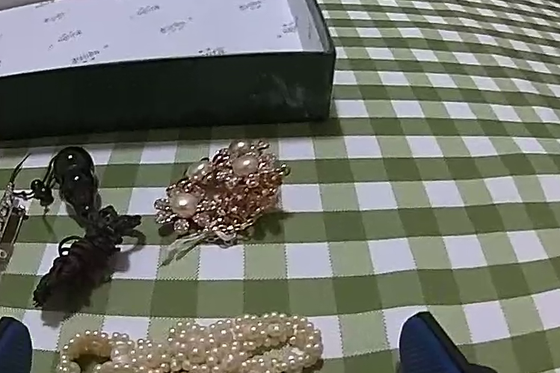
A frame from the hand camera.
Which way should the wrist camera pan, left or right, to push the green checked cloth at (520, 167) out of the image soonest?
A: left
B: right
A

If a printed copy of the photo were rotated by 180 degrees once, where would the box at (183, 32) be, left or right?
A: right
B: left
A

